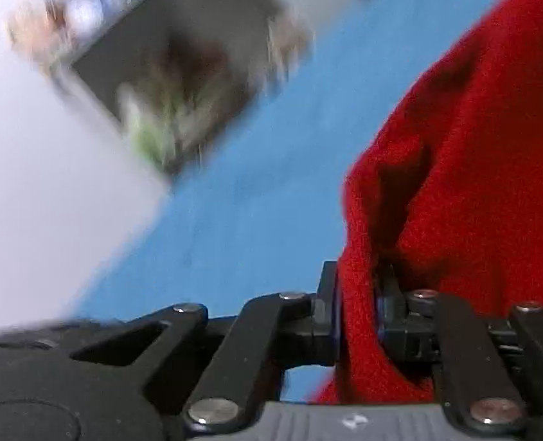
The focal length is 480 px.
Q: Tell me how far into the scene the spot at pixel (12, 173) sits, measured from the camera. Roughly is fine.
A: Roughly 1.2 metres.
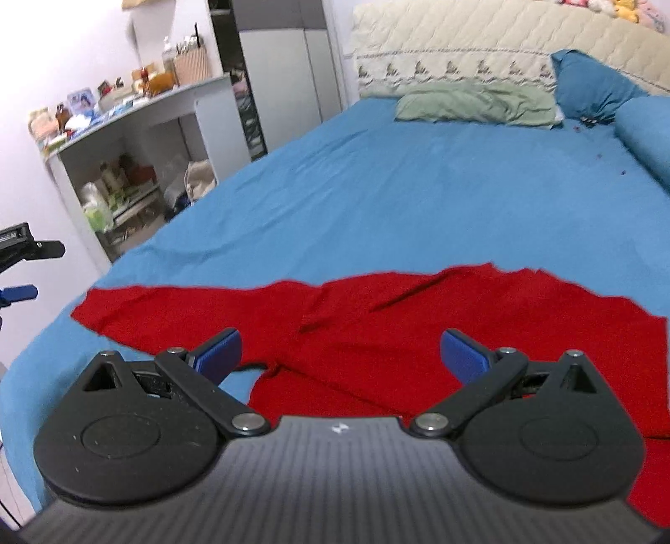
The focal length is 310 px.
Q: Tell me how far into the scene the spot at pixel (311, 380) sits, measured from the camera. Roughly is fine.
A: Roughly 0.3 metres.
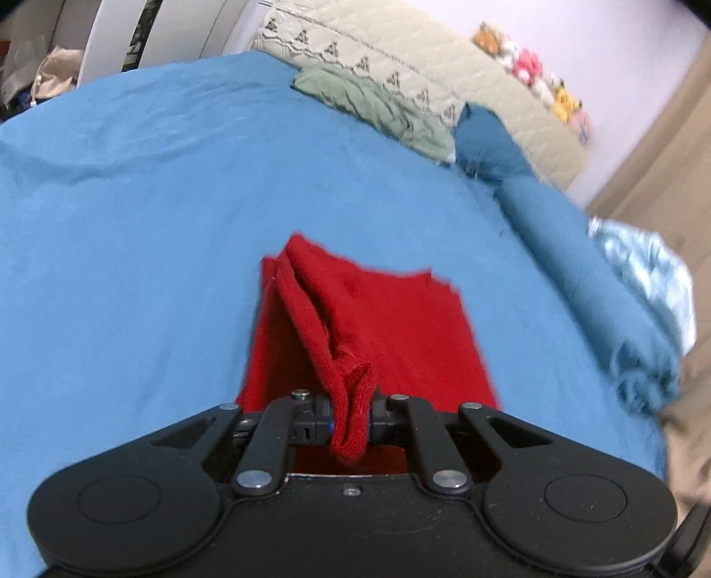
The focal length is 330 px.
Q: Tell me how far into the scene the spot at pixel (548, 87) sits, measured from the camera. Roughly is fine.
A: Roughly 1.3 metres.
